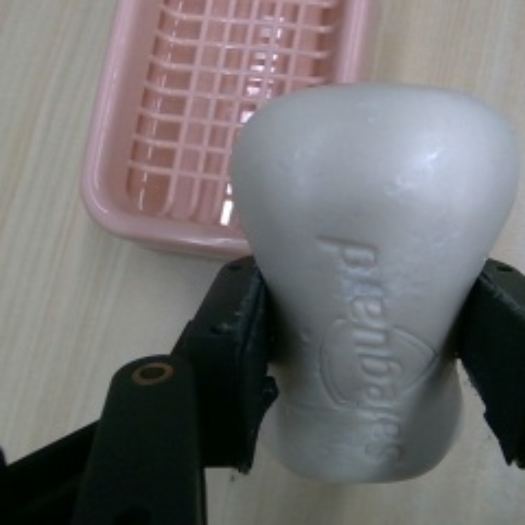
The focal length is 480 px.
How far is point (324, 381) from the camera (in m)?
0.088
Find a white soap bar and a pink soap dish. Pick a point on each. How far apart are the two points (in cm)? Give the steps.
White soap bar: at (372, 165), depth ≈ 7.3 cm
Pink soap dish: at (206, 55), depth ≈ 17.3 cm
Offset in the image plane ≈ 7.9 cm
Depth offset = 17.3 - 7.3 = 10.0 cm
Total distance = √(offset in the image plane² + depth offset²) = √(7.9² + 10.0²) = 12.7 cm
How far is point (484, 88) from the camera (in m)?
0.178
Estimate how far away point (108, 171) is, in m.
0.157
